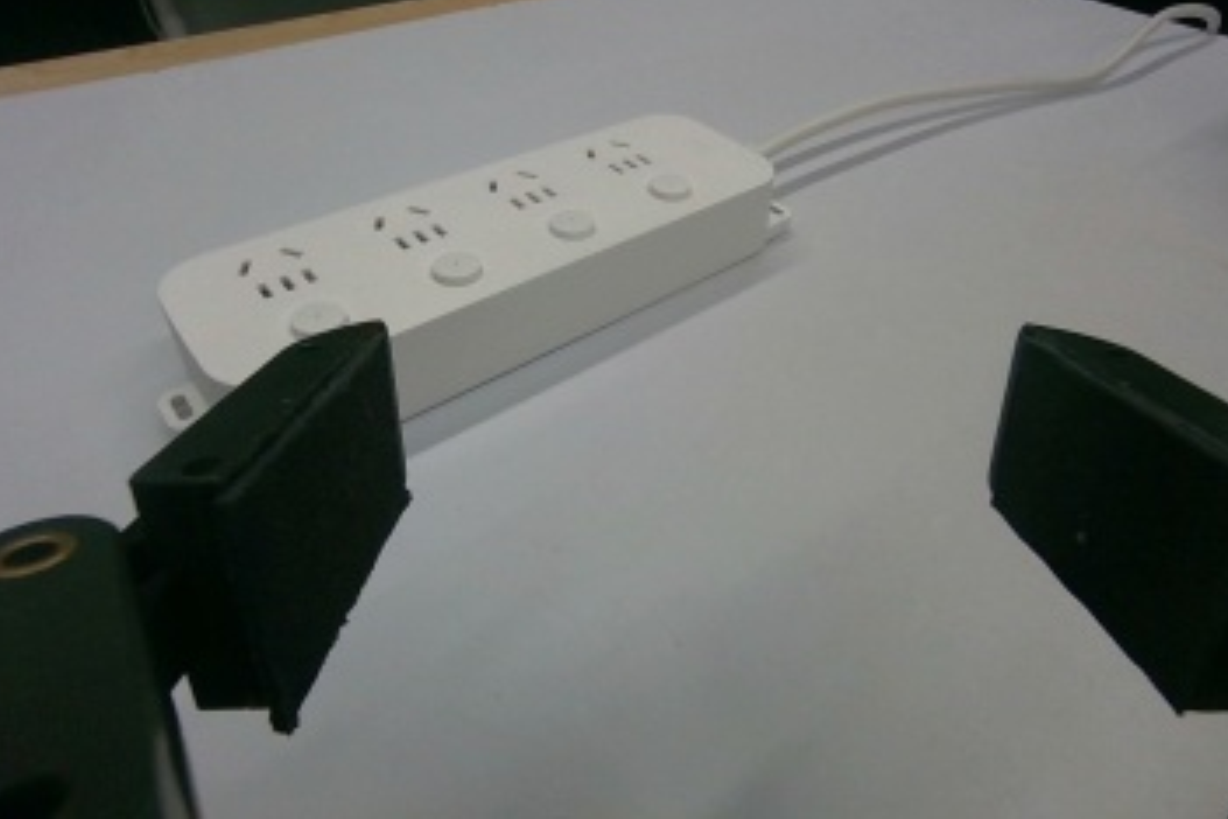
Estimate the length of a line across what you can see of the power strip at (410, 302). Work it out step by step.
Physical span ≈ 19.3 cm
Endpoints: (192, 370), (771, 191)
Span in the image = √((771 - 192)² + (370 - 191)²) = 606 px
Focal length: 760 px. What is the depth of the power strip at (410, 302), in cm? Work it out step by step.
Distance from the camera = focal length · physical span / span in the image = 760 · 19.3 / 606 = 24.2 cm
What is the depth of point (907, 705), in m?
0.168
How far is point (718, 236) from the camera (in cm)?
27.0
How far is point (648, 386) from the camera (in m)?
0.239
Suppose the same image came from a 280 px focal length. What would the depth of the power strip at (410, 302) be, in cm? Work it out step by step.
Distance from the camera = focal length · physical span / span in the image = 280 · 19.3 / 606 = 8.9 cm
